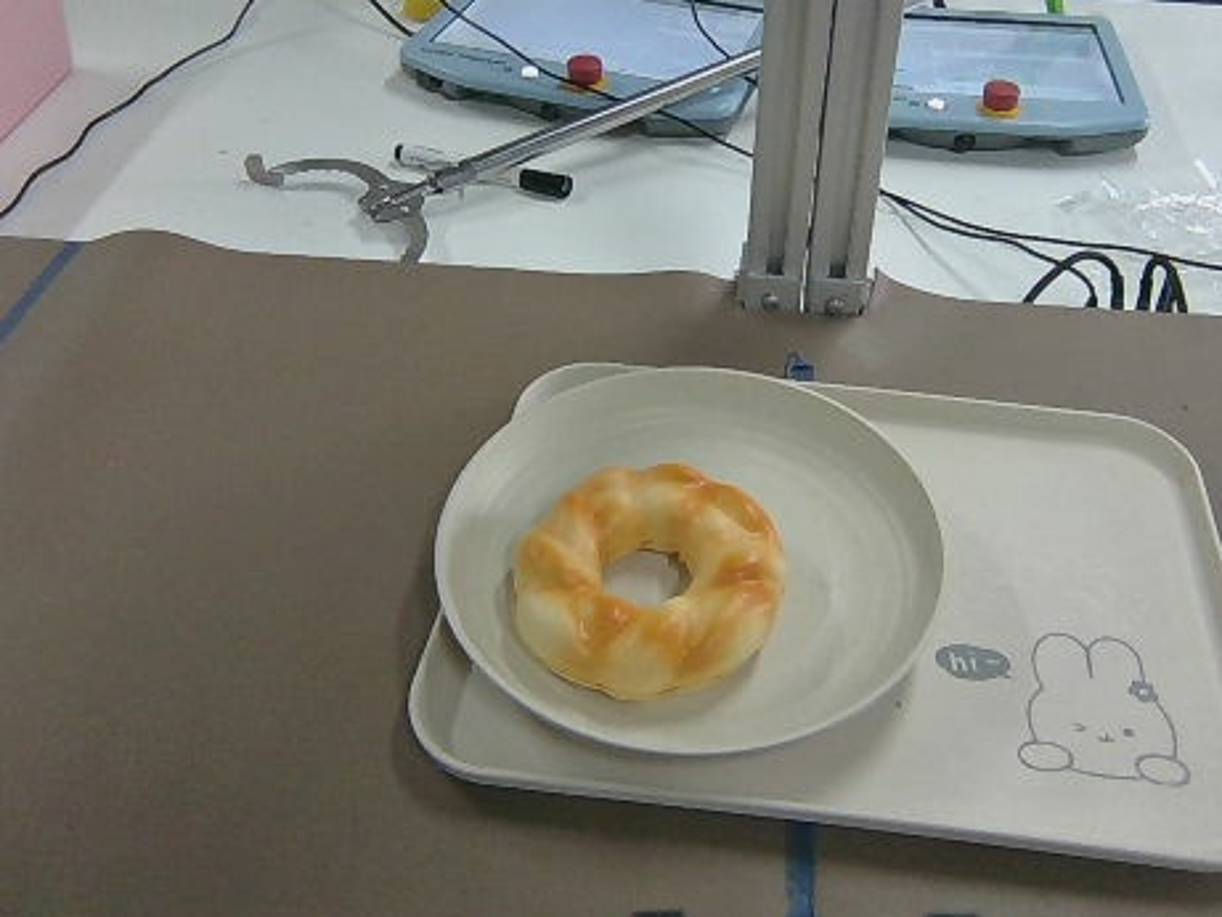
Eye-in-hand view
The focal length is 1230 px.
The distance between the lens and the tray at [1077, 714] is 45.5cm.
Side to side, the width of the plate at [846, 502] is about 19.6cm.
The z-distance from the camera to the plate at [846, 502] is 52.5cm.
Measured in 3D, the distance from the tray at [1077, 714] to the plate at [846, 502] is 12.5cm.
